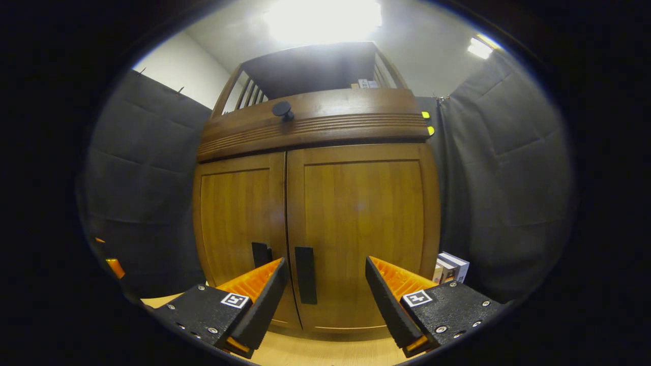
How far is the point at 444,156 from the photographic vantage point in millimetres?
961

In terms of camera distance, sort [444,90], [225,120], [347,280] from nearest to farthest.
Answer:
[347,280] < [225,120] < [444,90]

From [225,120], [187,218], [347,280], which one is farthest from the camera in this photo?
[187,218]

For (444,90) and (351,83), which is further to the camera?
(444,90)

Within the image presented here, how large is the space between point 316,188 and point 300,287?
214mm

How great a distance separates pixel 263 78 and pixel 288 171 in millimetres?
684

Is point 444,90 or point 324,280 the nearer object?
point 324,280

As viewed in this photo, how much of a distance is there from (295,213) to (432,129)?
4.160 ft

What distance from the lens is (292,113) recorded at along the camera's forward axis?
0.31 metres

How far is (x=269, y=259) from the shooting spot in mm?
259

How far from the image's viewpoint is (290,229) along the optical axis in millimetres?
287

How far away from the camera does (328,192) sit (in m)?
0.29

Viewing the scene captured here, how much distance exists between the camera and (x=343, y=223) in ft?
0.90

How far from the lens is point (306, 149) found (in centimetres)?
30.4

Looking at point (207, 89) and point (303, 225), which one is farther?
point (207, 89)

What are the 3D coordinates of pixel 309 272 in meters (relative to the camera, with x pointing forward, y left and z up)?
(0.248, 0.030, -0.170)

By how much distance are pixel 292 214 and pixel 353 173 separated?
140 millimetres

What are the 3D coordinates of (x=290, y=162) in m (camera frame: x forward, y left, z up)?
(0.305, 0.069, 0.052)

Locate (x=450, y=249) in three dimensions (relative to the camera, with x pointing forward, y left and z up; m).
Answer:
(0.791, -0.835, -0.477)

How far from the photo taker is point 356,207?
0.28 m

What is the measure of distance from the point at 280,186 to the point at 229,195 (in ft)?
0.44

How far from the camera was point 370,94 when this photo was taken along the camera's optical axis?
310mm

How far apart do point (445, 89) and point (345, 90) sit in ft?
4.62
